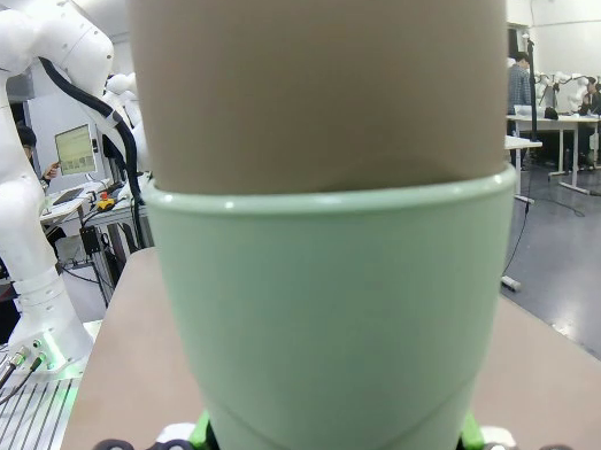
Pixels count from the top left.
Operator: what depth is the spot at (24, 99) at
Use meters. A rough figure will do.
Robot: About 3.81 meters.
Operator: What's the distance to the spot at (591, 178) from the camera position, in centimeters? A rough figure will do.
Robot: About 418 centimeters.
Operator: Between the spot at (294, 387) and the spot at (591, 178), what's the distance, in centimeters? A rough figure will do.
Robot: About 547 centimeters.
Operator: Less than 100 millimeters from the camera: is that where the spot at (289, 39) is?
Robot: Yes.
